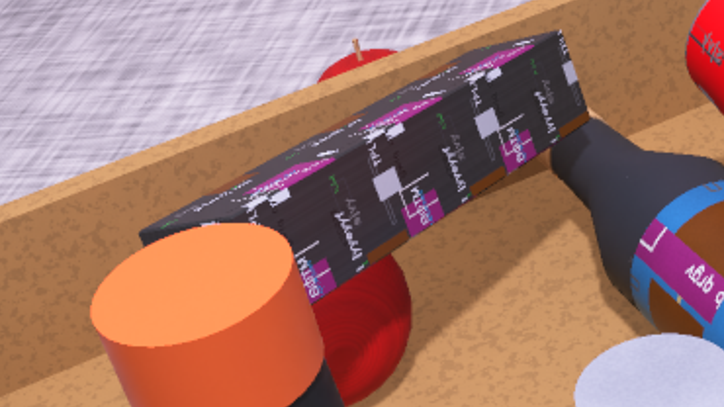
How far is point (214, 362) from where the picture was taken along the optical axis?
8.38 inches

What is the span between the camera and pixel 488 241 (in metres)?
0.633

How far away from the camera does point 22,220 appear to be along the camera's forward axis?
600 mm

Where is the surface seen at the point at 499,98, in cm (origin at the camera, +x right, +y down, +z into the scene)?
(4.8, -3.7, 53.8)

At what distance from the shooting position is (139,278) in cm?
22.8

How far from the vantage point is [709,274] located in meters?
0.485

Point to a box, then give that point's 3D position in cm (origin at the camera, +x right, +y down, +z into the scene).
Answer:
(402, 161), at (1.3, -1.4, 50.0)

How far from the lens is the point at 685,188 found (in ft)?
1.703

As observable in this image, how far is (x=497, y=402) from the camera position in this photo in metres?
0.543

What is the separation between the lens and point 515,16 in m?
0.638

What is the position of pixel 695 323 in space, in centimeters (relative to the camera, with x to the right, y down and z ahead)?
(10.8, 3.9, 48.6)
